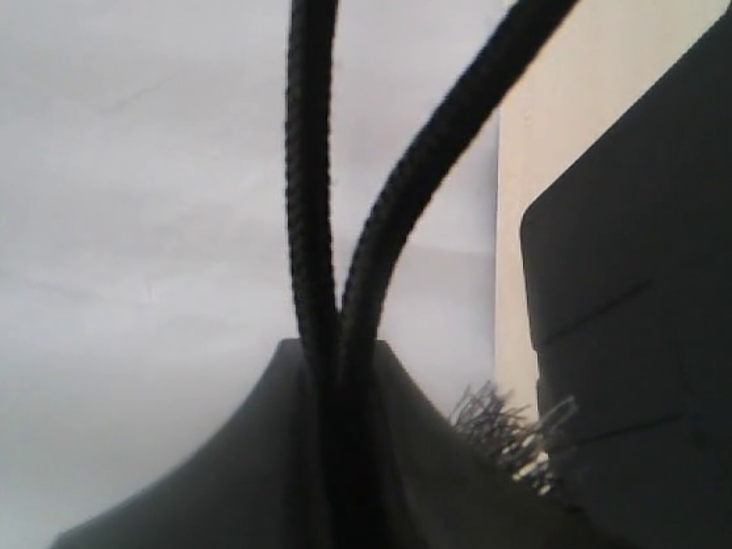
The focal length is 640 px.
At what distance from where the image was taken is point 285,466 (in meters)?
0.074

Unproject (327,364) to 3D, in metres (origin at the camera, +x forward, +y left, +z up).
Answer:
(0.104, 0.006, -0.014)

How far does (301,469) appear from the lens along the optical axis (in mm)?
74

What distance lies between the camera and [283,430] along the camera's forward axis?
83mm

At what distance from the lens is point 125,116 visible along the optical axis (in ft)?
1.538

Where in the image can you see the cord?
(312,196)

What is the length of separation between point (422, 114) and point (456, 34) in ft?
0.248

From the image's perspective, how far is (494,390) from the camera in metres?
0.486

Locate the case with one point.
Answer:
(661, 263)

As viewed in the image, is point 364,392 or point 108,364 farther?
point 108,364

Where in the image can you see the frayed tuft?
[509,422]

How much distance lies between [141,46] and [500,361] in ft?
1.166

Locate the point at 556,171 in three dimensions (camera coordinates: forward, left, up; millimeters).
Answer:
(409, -119, 65)

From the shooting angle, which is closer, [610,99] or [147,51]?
[610,99]

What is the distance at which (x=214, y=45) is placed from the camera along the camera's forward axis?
1.601ft

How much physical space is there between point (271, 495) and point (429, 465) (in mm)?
19

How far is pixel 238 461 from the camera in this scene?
0.246ft

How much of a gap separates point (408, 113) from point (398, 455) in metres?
0.461

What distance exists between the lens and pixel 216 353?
0.454 metres
